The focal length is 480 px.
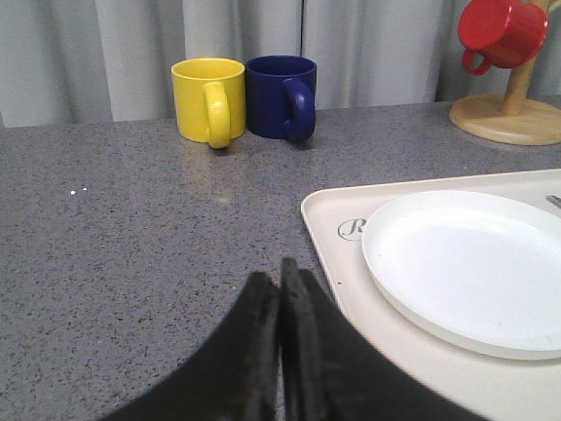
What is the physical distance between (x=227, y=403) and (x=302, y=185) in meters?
0.44

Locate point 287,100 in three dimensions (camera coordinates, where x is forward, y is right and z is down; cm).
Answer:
(55.7, 0.9, -12.9)

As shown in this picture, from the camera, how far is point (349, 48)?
2.131 ft

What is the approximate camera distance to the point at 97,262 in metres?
0.39

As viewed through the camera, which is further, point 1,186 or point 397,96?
point 397,96

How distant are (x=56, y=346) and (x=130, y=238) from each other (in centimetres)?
11.9

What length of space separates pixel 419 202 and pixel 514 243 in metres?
0.09

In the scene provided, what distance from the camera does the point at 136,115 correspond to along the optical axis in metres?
0.64

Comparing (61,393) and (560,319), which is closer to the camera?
(61,393)

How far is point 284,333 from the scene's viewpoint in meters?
0.11

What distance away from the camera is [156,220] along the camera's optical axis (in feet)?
1.44

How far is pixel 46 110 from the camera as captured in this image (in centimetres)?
62.1

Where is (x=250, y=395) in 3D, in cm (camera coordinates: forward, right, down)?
(6.6, -0.4, 2.5)

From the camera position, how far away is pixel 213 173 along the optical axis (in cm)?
51.5

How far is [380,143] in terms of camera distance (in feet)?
1.91

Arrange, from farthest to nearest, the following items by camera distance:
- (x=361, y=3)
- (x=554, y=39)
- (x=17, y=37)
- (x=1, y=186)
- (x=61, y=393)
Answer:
(x=554, y=39) → (x=361, y=3) → (x=17, y=37) → (x=1, y=186) → (x=61, y=393)

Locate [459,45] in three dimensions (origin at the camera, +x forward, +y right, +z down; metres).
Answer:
(0.672, 0.252, -0.233)

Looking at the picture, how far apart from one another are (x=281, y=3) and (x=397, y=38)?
0.546ft

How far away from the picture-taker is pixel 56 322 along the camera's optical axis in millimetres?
336

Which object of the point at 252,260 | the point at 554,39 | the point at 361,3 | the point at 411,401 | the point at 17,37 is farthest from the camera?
the point at 554,39

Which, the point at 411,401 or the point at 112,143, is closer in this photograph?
the point at 411,401

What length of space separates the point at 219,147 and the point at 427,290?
0.965ft

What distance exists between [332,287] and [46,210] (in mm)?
285
